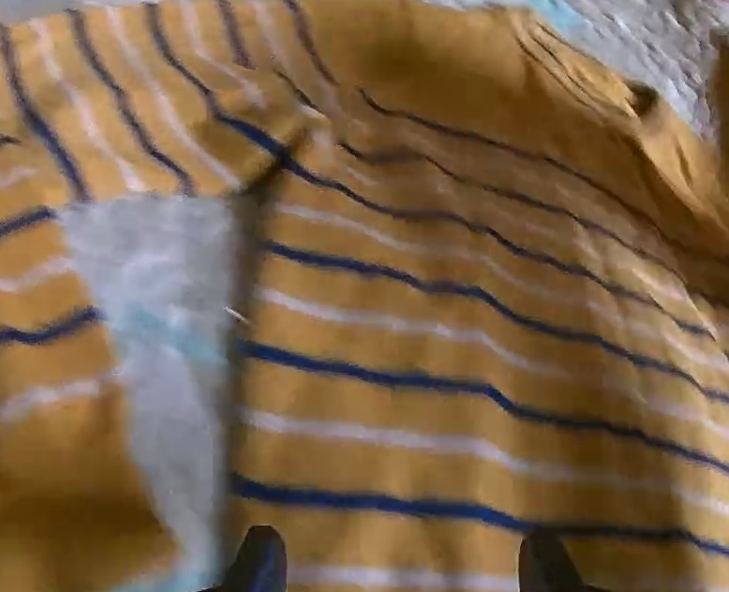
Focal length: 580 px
Q: I'm trying to tell which is farther from the camera, the spot at (434, 108) or the small yellow sweater @ (483, 397).
A: The spot at (434, 108)
Q: Can you tell if the spot at (50, 140) is more than 40 cm away from the camera?
A: No
Q: Looking at this photo, what's the depth of the spot at (627, 370)?
A: 23.8 cm
Q: What distance separates the spot at (547, 0) from the camera?
A: 39.5 cm
Q: Would you say the spot at (112, 94) lies more than 30 cm from where the camera is?
A: No
Q: How far is the spot at (97, 170) from where the picture was taken?
A: 20.1 cm
Q: Depth estimate for the spot at (288, 259), please.
A: 19.8 cm
